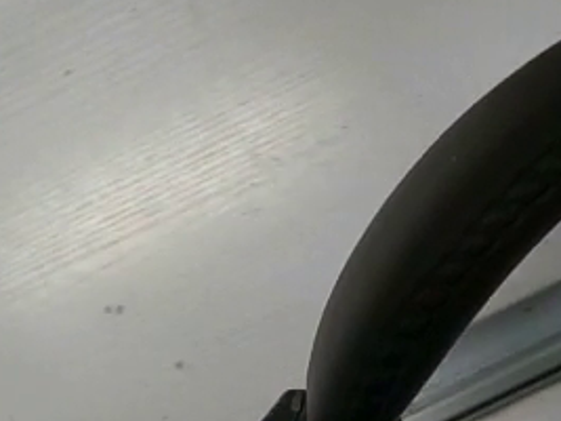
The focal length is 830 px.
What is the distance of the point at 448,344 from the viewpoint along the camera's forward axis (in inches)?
3.79

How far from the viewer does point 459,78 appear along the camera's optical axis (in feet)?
1.23

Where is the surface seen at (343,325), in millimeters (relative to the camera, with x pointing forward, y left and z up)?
(100, -8, -14)

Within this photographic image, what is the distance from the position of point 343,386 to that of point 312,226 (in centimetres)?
29.0

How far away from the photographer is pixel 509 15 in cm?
37.2

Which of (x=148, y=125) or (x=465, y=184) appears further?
(x=148, y=125)

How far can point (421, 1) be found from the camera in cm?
37.6

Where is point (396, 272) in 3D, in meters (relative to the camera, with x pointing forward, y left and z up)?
(0.095, -0.013, -0.007)

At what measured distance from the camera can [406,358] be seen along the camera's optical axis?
0.10 meters

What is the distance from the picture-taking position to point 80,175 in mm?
399

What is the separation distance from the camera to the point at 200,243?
0.40 meters

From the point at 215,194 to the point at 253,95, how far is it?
0.158 feet

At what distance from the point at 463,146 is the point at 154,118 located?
0.31m

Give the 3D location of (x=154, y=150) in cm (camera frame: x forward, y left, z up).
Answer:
(39.4, 5.7, 2.6)

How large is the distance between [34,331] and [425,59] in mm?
224

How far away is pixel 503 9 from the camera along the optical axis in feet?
1.22

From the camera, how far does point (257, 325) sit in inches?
15.54

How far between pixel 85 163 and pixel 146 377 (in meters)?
0.10

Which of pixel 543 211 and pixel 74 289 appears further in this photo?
pixel 74 289

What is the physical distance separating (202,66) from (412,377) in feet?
1.01

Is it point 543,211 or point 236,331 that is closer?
point 543,211
